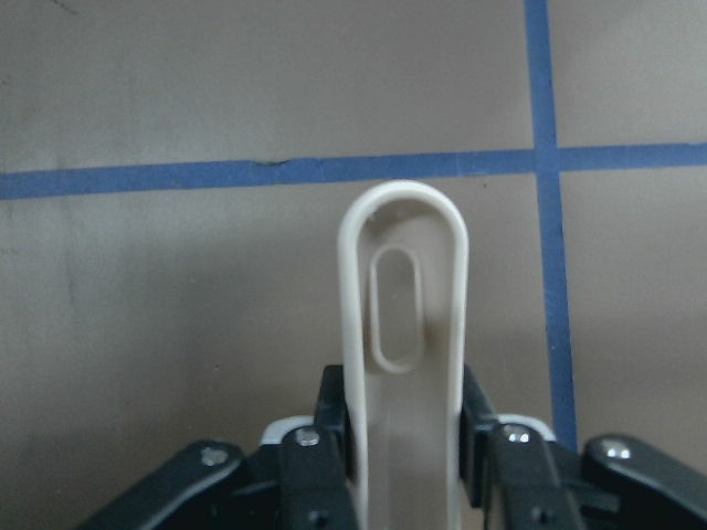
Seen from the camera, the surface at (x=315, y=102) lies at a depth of 20.4 centimetres.
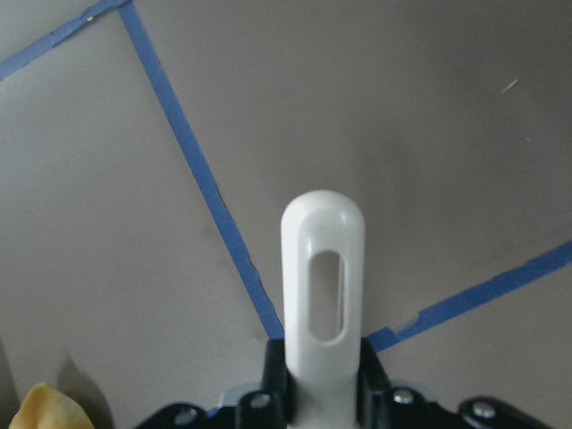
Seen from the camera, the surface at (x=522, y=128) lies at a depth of 20.9 centimetres.
